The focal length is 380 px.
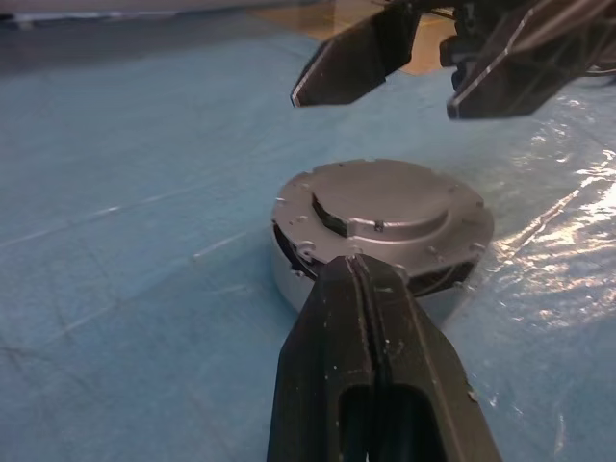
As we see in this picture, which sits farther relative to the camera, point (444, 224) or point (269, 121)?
point (269, 121)

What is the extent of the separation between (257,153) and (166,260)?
0.120m

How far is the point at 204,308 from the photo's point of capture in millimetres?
170

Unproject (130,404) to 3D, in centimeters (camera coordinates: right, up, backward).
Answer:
(-6.4, -6.2, -13.6)

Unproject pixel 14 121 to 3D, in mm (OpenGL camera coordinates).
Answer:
(-231, 90, -297)

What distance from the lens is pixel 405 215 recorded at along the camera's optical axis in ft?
0.480

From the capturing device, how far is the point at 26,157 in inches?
10.18

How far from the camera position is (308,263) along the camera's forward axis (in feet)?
0.465

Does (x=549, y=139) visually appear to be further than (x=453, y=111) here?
Yes

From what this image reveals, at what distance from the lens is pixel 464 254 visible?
14.1 centimetres

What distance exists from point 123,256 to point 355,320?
0.525ft

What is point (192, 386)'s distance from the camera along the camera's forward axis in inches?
5.63

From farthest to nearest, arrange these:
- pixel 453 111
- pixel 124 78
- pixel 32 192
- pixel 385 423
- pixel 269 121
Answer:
pixel 124 78 → pixel 269 121 → pixel 32 192 → pixel 453 111 → pixel 385 423

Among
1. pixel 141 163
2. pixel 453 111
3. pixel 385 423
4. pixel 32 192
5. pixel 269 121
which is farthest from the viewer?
pixel 269 121

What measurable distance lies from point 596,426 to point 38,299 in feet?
0.770

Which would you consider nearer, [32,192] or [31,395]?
[31,395]

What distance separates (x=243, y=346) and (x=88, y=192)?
14.9 cm

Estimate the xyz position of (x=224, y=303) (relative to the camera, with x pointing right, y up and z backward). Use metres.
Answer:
(-0.038, -0.032, -0.173)

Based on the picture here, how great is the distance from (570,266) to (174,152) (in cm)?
26.1

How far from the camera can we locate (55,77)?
0.371m

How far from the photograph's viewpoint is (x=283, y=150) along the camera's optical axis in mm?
285

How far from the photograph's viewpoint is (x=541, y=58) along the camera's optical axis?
10.0 cm

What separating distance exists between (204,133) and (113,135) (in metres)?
0.069
